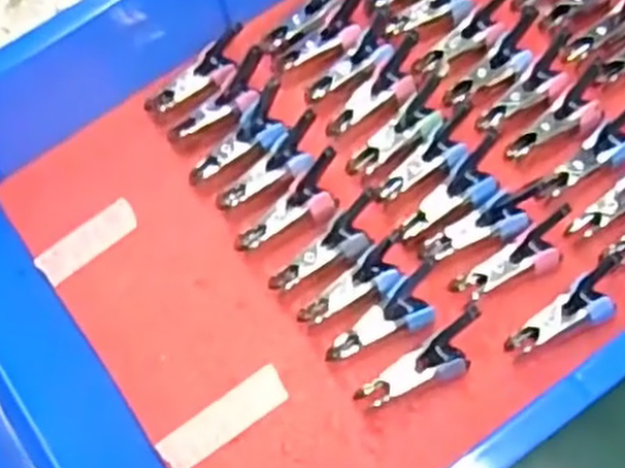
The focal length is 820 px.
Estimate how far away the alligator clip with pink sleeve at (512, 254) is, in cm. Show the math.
Endpoints: (452, 289), (569, 211)
Physical span ≈ 6.8 cm
Span in pixels = √((569 - 452)² + (289 - 211)²) = 141 px
Distance = focal length × physical span / span in pixels = 820 × 6.8 / 141 = 39.5 cm
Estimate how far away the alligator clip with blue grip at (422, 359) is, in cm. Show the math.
Endpoints: (354, 399), (478, 303)
Physical span ≈ 7.3 cm
Span in pixels = √((478 - 354)² + (399 - 303)²) = 157 px
Distance = focal length × physical span / span in pixels = 820 × 7.3 / 157 = 38.1 cm
